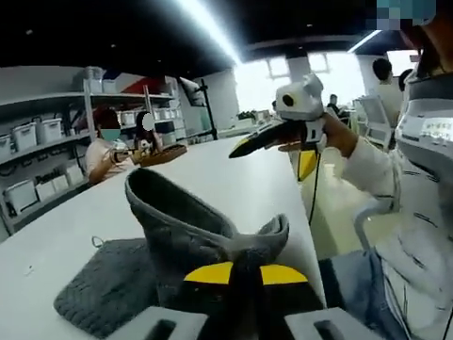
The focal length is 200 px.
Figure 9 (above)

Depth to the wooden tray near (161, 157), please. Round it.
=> about 4 ft
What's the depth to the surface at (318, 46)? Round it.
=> about 15 ft
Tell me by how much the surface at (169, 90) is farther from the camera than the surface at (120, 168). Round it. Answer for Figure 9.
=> about 11 ft
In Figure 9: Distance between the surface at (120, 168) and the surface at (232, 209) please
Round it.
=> about 4 ft
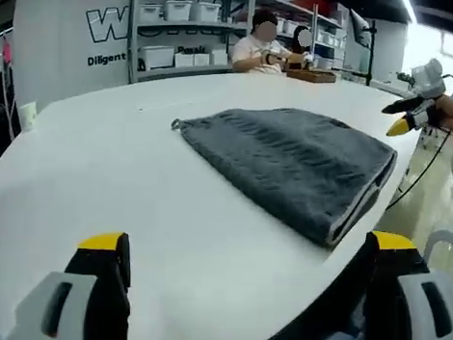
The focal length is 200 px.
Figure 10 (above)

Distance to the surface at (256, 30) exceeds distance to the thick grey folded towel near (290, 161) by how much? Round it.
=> about 4 ft
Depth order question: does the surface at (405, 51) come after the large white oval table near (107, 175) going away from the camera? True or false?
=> true
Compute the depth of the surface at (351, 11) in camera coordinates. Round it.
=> about 4 ft
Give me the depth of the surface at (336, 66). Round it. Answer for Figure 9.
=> about 15 ft
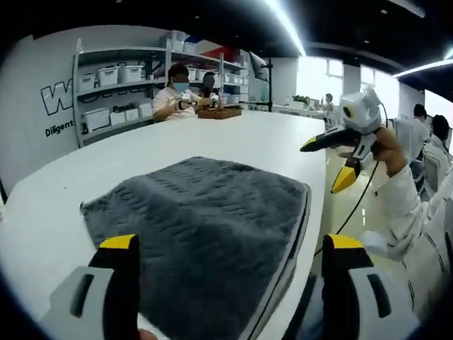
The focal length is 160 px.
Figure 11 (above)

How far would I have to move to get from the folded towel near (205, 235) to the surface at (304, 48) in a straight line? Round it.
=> about 20 ft
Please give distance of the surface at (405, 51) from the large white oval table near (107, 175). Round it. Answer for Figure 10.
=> about 20 ft
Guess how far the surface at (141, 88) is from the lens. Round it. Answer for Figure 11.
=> about 8 ft
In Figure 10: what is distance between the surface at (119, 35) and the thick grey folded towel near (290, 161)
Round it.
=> about 9 ft
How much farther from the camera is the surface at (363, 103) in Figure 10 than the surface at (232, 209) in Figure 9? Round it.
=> 1 ft
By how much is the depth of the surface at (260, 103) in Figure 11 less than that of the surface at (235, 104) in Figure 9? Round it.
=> 13 ft
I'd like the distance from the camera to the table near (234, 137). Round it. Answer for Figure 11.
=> about 2 ft
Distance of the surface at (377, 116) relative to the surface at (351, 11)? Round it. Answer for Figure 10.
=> about 5 ft
